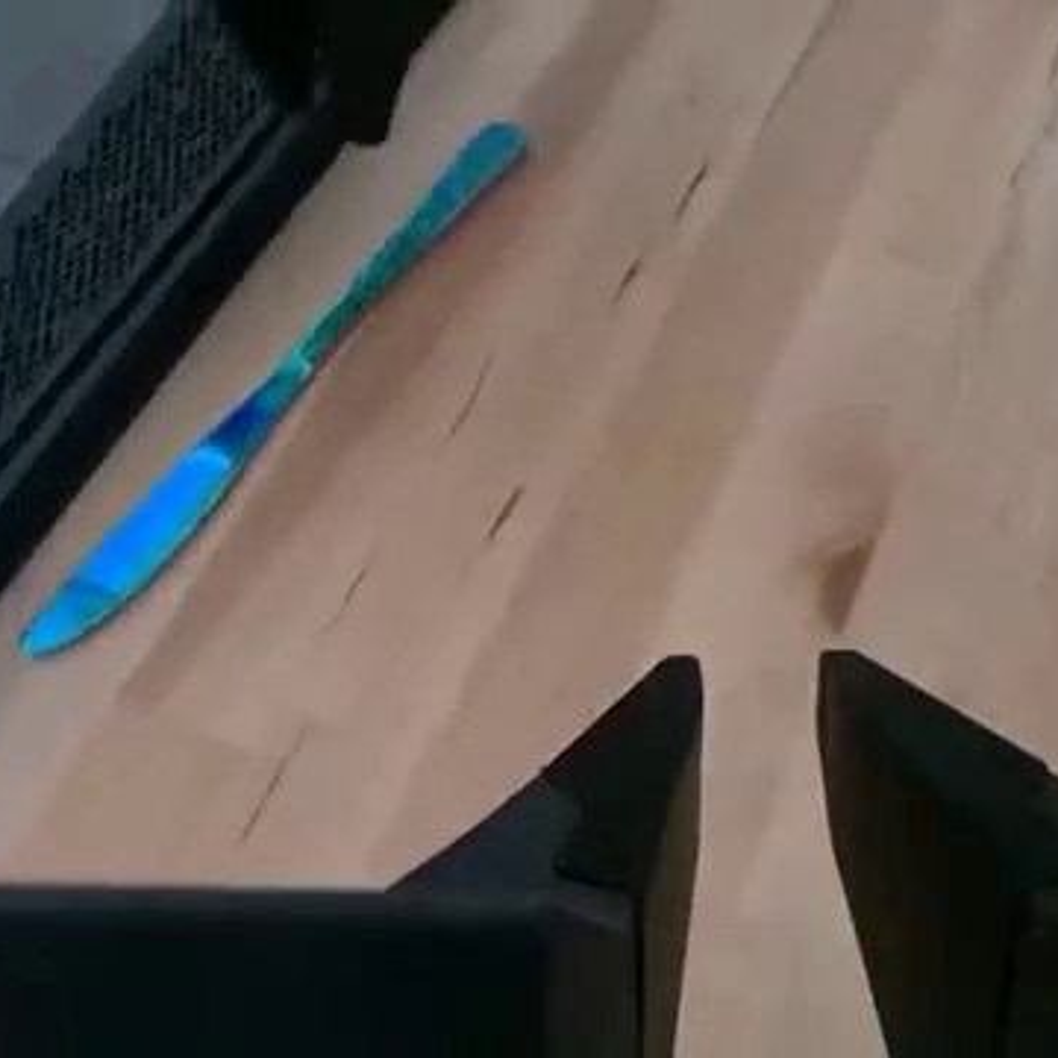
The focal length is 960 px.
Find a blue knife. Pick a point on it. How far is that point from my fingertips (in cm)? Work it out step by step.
Where the fingertips would meet: pixel (763, 705), depth ≈ 11.0 cm
Blue knife: pixel (142, 542), depth ≈ 27.8 cm
Ahead = object depth − fingertip depth = 27.8 − 11.0 = 16.8 cm
Right of the fingertips ≈ -16.6 cm
Down from the fingertips ≈ -1.8 cm
Straight-line distance = √(ahead² + right² + down²) = √(16.8² + (-16.6)² + (-1.8)²) = 23.7 cm
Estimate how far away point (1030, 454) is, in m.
0.269
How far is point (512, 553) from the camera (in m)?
0.269
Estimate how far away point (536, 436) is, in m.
0.285
